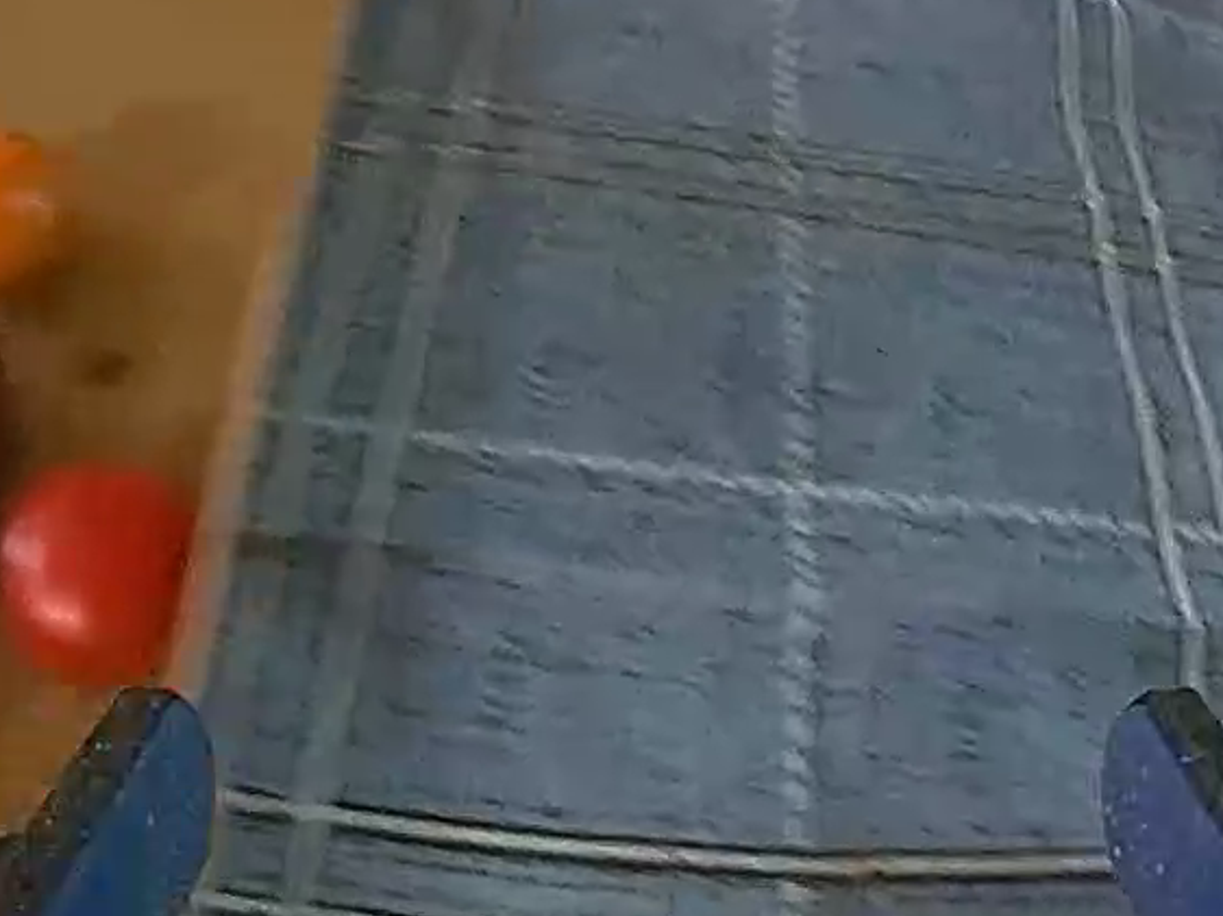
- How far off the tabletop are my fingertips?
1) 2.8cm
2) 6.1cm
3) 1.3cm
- 2
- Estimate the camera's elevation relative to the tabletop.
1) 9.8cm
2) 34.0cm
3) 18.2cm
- 3
